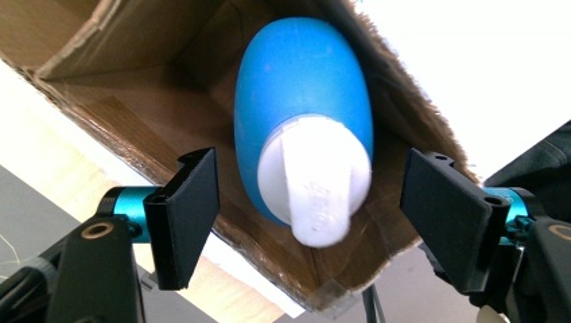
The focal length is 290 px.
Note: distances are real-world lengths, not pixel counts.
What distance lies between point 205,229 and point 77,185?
10.60 inches

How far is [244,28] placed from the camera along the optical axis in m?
0.243

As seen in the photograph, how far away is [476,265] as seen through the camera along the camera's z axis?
72 millimetres

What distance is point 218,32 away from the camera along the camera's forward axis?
24.4 centimetres

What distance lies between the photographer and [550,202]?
0.384 metres

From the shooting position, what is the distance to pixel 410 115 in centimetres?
12.5

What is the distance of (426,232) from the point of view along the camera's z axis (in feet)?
0.296

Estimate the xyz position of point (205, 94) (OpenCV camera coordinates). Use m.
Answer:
(-0.068, -0.057, 0.248)

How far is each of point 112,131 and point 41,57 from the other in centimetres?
4.0

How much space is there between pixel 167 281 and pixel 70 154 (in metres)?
0.271

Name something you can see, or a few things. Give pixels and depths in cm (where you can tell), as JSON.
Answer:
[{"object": "blue bottle", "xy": [303, 113]}, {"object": "open cardboard box", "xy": [136, 113], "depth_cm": 12.9}]

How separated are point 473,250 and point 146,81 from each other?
0.564 ft

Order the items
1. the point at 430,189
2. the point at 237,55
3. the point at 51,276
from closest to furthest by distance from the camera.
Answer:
the point at 51,276
the point at 430,189
the point at 237,55

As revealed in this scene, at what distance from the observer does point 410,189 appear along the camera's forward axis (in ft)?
0.324

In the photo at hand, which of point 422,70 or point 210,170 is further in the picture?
point 422,70

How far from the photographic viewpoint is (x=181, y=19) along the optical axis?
6.82 inches

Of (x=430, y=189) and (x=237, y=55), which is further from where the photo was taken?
(x=237, y=55)

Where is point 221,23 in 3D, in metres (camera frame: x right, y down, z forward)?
(-0.053, -0.114, 0.241)
